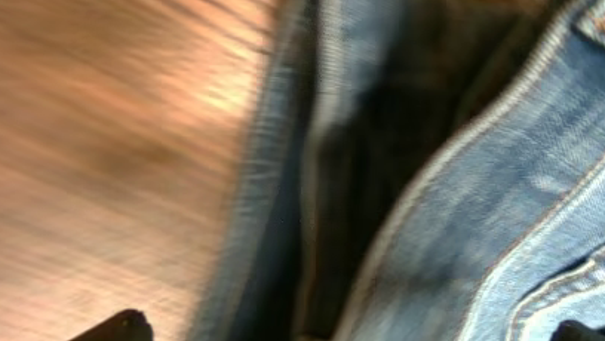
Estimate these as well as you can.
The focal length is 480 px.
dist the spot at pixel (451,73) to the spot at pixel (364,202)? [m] The distance is about 0.045 meters.
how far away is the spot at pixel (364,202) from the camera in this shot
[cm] I'd estimate 14.5 centimeters.
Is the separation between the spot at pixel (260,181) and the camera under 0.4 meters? yes
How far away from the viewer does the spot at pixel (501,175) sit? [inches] It's 3.9 inches away.
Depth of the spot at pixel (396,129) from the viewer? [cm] The spot at pixel (396,129) sits about 13.5 centimeters away.
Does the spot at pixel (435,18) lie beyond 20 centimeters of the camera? no
